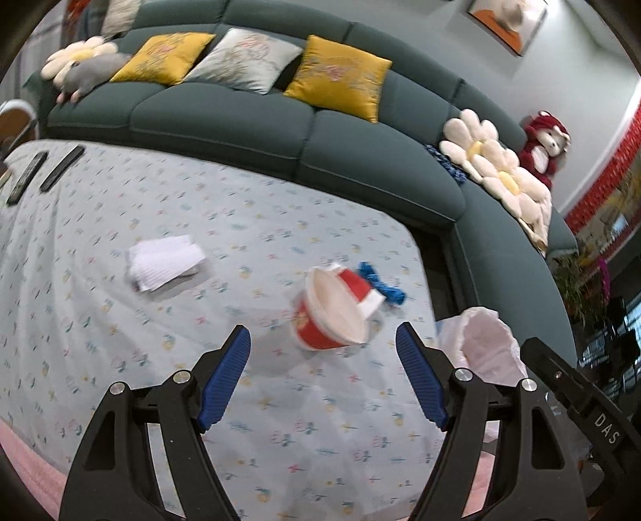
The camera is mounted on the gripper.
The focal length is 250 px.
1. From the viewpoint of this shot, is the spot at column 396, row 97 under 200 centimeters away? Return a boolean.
true
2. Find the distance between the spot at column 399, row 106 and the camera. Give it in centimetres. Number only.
106.5
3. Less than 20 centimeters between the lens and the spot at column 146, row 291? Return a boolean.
false
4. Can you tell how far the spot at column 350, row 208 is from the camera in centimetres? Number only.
48.1
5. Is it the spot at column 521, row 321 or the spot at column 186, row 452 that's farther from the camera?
spot at column 521, row 321
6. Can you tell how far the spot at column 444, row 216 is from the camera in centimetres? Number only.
90.6
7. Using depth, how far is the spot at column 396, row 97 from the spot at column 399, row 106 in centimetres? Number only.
5.2
